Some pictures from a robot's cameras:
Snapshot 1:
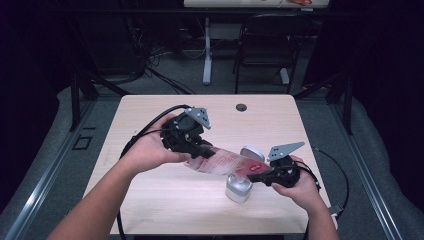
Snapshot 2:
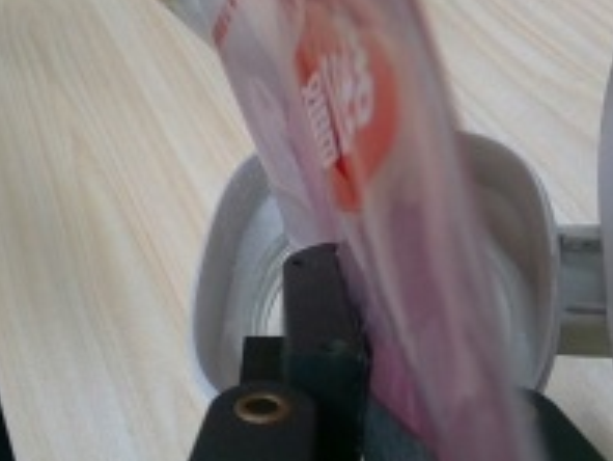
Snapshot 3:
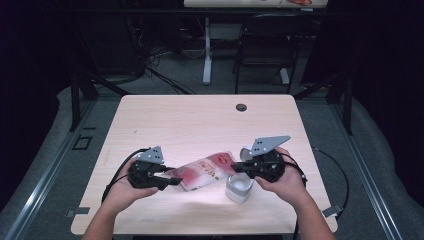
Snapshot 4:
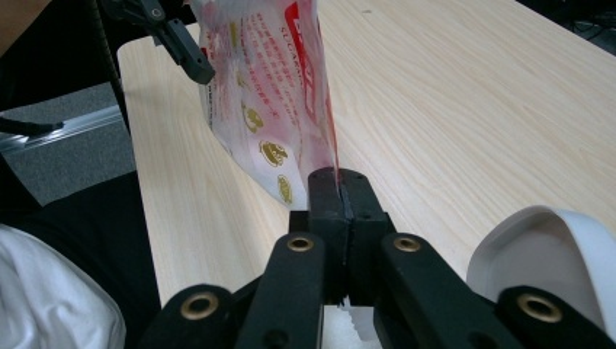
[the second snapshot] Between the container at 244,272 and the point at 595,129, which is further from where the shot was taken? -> The point at 595,129
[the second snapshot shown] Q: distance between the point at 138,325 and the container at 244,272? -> 4.6 in
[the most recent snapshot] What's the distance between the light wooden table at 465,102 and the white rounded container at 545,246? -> 11.7 in
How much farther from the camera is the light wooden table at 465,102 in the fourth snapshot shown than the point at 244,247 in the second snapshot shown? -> 8.2 in
